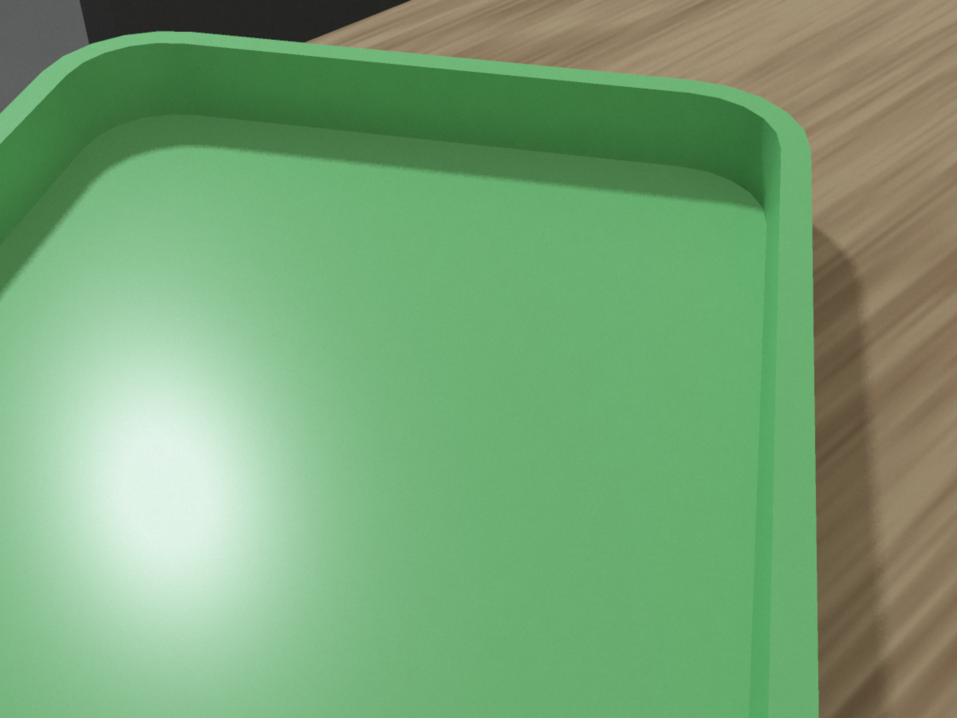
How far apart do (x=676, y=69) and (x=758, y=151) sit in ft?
0.275

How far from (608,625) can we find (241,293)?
13.6 cm

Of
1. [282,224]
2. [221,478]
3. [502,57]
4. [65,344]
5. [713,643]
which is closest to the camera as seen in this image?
[713,643]

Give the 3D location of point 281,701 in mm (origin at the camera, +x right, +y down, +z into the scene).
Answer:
(-36, 62, 223)

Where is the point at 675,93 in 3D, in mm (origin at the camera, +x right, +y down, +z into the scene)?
(56, -75, 348)

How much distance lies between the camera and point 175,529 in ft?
0.834

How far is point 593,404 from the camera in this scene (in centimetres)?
28.4

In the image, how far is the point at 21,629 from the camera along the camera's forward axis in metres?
0.235

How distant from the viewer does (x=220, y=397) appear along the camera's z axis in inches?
11.23

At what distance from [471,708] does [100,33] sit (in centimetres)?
178.2

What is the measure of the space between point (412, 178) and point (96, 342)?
10.6 centimetres

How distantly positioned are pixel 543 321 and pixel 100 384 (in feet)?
0.355

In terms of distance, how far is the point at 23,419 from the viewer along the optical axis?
27.9 cm

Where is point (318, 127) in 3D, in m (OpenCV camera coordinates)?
(-0.050, -0.072, 0.379)

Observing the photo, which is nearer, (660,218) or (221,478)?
(221,478)

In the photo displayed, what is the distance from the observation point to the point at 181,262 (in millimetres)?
326

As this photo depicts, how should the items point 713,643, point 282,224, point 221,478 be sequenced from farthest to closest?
point 282,224, point 221,478, point 713,643

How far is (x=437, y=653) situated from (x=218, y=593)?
46 mm

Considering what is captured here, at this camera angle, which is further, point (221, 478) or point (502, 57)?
point (502, 57)

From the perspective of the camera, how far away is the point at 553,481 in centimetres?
26.5

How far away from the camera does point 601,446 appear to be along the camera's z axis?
0.273 m

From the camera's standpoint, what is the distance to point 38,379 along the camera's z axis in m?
0.290
